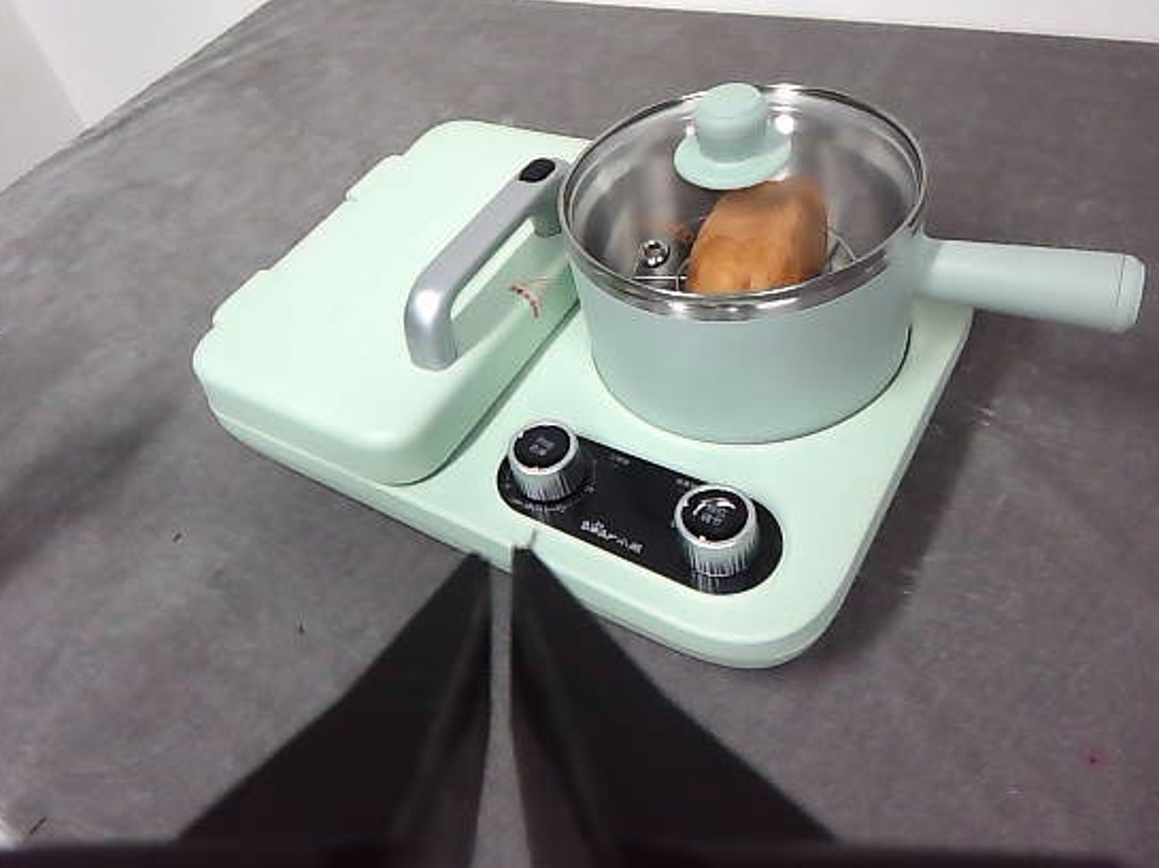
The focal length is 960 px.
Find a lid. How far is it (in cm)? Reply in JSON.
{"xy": [738, 167], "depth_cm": 40.2}
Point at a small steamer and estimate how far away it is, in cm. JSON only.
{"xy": [745, 347], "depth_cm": 39.2}
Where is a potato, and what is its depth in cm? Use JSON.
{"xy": [756, 243], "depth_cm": 40.9}
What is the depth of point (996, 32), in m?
0.716
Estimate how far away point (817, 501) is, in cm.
40.7
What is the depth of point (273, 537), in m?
0.531
